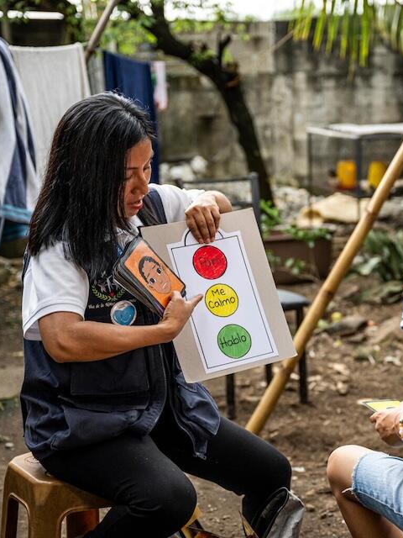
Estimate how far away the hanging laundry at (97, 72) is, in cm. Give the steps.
Endpoints: (94, 52), (97, 93)
Physical size ≈ 29.9 cm
Size in pixels = √((97 - 94)² + (93 - 52)²) = 41 px
Focal length ≈ 820 px
Distance = focal length · physical size / size in pixels = 820 · 29.9 / 41 = 598.0 cm
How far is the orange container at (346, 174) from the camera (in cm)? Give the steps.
Endpoints: (346, 159), (346, 189)
Physical size ≈ 32.4 cm
Size in pixels = 189 - 159 = 30 px
Distance = focal length · physical size / size in pixels = 820 · 32.4 / 30 = 885.6 cm
